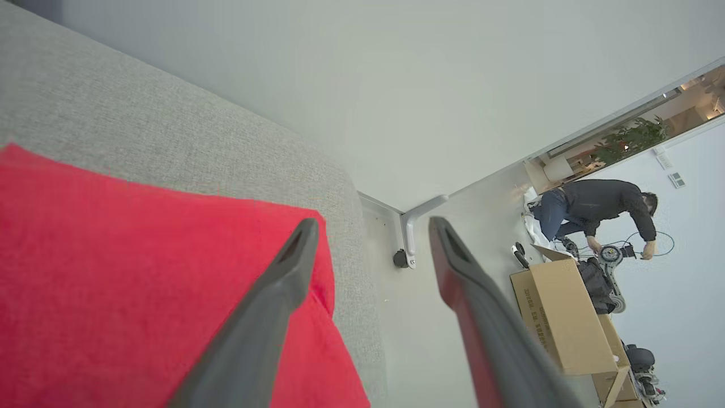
which of point (253, 136) and point (173, 174) does the camera see from farther away

point (253, 136)

What's the camera depth reading for point (277, 164) in cm?

28.6

What depth does the camera see point (60, 151) at in cm?

16.4

Please give distance of point (253, 136) from point (101, 199). Use cm.

17.0

What's the camera depth reading for point (97, 148) in cm?

18.0

I'm wondering how far point (277, 164) is from point (173, 174). Use cm.

9.7

